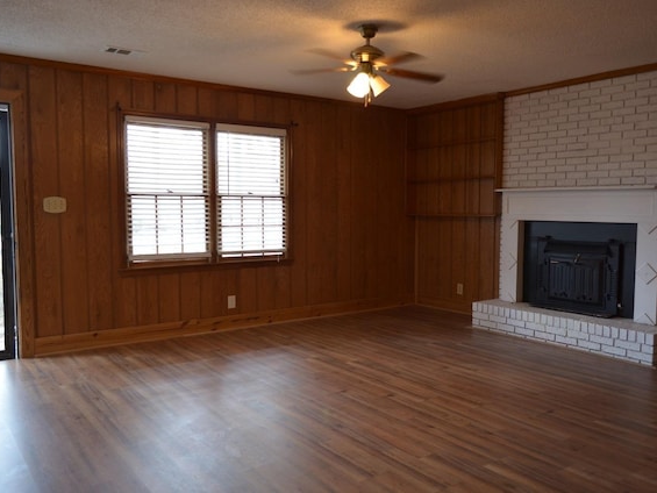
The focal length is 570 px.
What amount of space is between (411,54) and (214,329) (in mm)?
3254

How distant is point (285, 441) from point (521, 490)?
48.5 inches

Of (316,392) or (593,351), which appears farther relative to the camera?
(593,351)

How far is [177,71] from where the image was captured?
5.11 meters

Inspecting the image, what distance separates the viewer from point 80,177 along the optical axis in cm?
497

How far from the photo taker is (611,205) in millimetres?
5005

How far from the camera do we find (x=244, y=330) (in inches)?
229

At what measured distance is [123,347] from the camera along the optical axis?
16.8ft

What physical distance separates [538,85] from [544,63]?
906 mm

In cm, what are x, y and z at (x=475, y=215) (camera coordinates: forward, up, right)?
(637, 35, 166)

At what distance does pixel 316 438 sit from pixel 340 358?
1.63 meters

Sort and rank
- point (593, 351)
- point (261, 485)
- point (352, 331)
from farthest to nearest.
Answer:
point (352, 331) → point (593, 351) → point (261, 485)

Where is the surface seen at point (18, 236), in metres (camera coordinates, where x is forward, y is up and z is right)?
(4.69, 0.08, -2.53)

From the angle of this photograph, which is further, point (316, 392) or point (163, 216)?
point (163, 216)

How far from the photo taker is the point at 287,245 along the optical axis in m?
6.19

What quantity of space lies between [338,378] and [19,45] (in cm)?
344

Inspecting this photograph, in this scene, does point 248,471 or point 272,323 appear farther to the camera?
point 272,323

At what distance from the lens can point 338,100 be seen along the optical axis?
6.48m

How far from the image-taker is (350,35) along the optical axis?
3.98 metres

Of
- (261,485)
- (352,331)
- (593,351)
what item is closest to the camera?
(261,485)

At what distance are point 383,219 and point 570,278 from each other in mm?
2428

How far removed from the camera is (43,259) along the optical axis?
482 cm

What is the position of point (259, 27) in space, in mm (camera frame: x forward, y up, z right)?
(3820, 1473, -460)
